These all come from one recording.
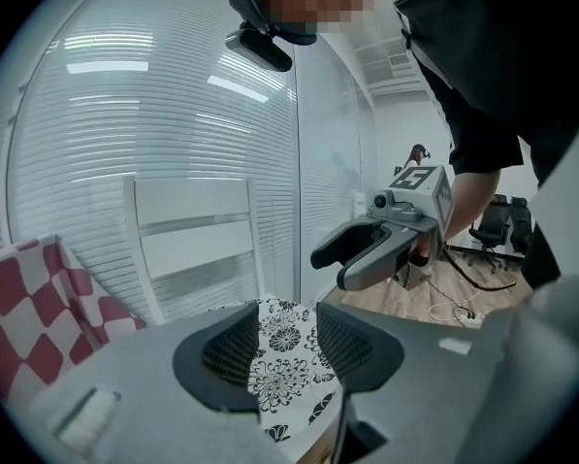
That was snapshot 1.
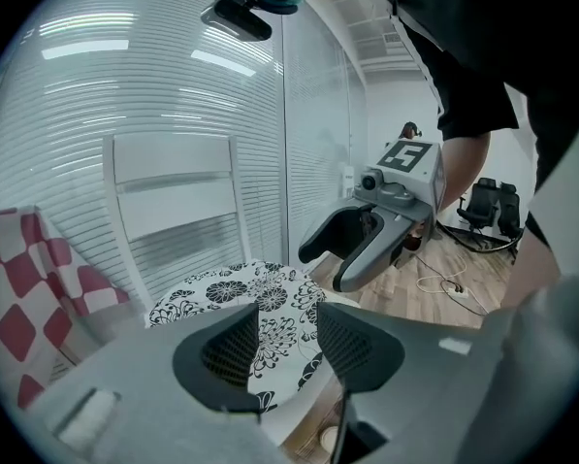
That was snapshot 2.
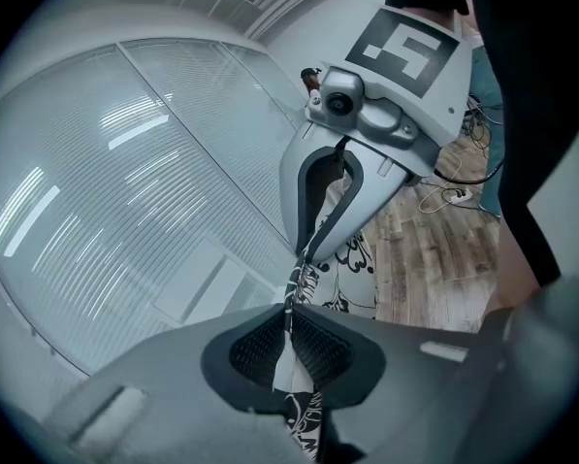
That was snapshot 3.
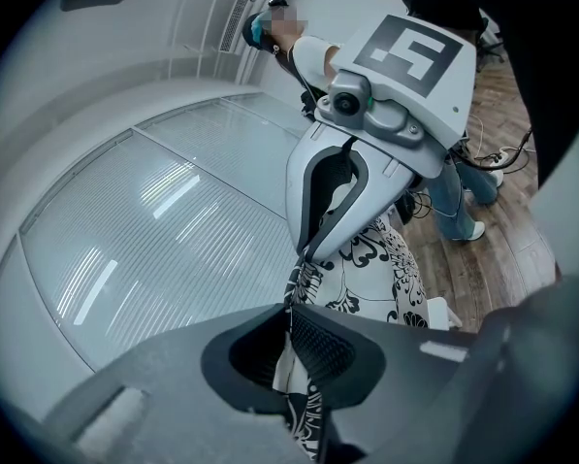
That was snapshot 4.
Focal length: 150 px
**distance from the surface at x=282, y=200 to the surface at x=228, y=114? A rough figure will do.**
About 116 cm

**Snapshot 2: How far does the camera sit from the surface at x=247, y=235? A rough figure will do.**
About 52 cm

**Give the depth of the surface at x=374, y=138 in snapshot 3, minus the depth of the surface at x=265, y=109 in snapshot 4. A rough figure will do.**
-142 cm

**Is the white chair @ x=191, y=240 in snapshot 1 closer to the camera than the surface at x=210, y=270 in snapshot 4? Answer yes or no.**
Yes

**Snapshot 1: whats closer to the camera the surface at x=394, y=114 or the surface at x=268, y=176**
The surface at x=268, y=176

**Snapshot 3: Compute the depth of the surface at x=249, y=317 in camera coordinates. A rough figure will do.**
About 8 cm

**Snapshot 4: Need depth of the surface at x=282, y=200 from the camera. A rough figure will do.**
About 90 cm

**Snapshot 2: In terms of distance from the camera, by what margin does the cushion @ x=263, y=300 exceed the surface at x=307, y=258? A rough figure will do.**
About 14 cm

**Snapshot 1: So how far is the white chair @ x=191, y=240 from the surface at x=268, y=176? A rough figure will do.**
About 41 cm

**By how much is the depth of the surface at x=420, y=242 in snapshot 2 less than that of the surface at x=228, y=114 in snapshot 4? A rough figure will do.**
103 cm

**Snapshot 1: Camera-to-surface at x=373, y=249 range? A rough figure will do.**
About 13 cm

